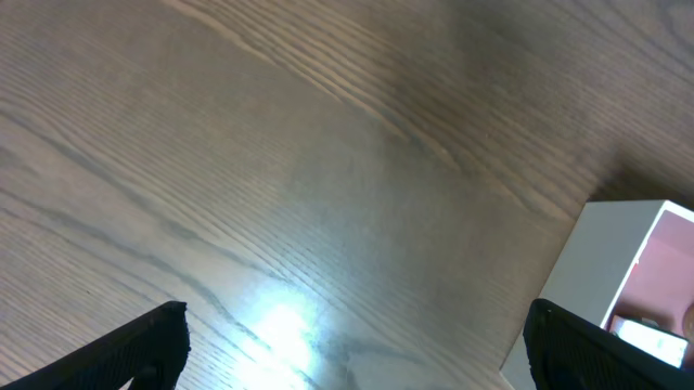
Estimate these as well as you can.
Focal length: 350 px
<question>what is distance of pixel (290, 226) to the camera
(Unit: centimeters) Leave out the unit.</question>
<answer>35.1</answer>
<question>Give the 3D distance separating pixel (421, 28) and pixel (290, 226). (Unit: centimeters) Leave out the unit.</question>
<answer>24.0</answer>
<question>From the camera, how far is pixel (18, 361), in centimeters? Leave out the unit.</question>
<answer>35.5</answer>
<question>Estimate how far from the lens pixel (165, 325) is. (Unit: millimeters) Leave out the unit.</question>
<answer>87</answer>
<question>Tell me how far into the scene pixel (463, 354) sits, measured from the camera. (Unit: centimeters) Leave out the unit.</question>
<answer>34.1</answer>
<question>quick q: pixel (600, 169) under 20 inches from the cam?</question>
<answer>Yep</answer>
